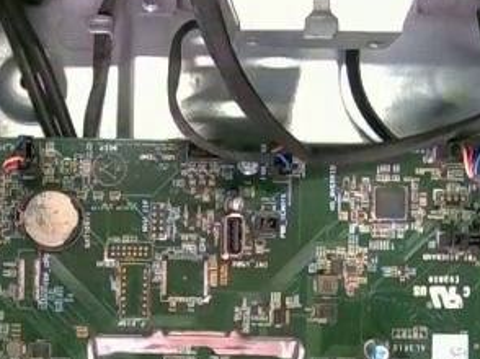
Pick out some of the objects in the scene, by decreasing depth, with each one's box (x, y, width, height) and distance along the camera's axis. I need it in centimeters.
1. black cable: [344, 49, 53, 93], 23.9 cm
2. black cable: [167, 21, 109, 142], 19.4 cm

